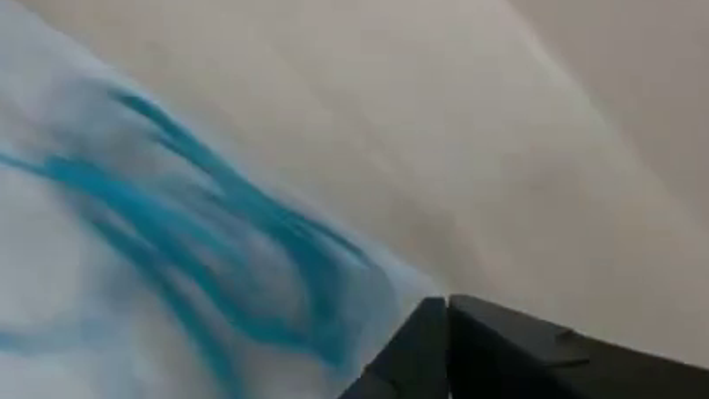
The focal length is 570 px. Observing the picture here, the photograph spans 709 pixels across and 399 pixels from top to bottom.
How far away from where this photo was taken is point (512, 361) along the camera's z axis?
72mm

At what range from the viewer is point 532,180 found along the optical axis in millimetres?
133

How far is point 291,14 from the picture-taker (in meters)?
0.140

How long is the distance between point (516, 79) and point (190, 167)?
8.0cm

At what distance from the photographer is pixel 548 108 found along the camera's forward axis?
0.443 ft

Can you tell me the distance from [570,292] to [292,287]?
0.212 ft

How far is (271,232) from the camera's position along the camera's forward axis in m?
0.133

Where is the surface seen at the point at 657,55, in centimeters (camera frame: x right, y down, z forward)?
(7.4, -3.5, 13.6)

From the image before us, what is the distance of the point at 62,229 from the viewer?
0.441 ft

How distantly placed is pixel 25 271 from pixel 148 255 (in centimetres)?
2.8

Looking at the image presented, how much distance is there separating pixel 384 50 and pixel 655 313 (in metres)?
0.090

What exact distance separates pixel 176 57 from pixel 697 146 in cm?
12.7

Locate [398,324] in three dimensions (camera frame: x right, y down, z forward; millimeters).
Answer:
(10, 29, 129)

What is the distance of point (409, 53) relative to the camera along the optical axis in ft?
0.452

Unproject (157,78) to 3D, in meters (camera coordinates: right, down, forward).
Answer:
(-0.046, -0.029, 0.138)

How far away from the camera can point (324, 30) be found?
0.456ft

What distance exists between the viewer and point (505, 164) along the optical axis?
5.26 inches

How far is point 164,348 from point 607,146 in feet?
0.373
